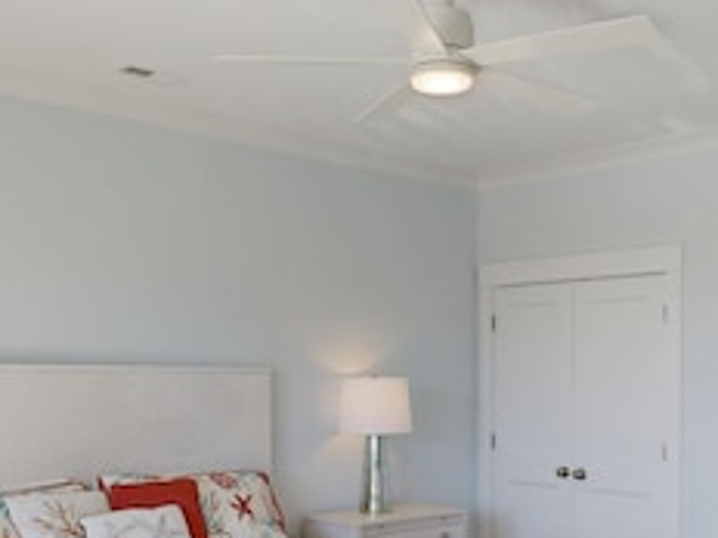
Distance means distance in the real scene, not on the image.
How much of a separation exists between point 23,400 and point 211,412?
90 centimetres

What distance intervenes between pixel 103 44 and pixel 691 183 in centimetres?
287

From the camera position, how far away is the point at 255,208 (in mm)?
4980

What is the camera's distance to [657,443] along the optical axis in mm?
4992

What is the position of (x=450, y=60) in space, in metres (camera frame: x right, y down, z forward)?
(0.25, -0.56, 2.79)

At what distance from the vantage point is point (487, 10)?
336cm

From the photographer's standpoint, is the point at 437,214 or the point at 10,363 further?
the point at 437,214

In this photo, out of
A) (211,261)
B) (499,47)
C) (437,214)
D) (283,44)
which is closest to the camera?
(499,47)

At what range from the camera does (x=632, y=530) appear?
199 inches

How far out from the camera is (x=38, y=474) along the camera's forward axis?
4.03 m

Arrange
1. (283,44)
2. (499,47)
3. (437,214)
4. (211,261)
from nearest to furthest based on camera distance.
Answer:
(499,47), (283,44), (211,261), (437,214)

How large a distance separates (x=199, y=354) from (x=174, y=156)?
92cm

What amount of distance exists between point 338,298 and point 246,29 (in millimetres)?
1964

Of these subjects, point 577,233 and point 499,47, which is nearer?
point 499,47

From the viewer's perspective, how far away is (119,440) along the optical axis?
430 centimetres

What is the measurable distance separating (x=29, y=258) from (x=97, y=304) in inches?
13.7

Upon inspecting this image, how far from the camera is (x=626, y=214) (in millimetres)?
5251

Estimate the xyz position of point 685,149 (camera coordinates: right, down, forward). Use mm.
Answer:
(1640, -584, 5007)

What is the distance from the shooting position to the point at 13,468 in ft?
13.0

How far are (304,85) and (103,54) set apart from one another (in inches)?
31.5

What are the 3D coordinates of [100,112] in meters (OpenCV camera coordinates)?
(-1.12, -0.66, 4.50)

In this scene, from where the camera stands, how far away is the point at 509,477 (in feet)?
18.7

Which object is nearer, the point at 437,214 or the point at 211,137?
the point at 211,137
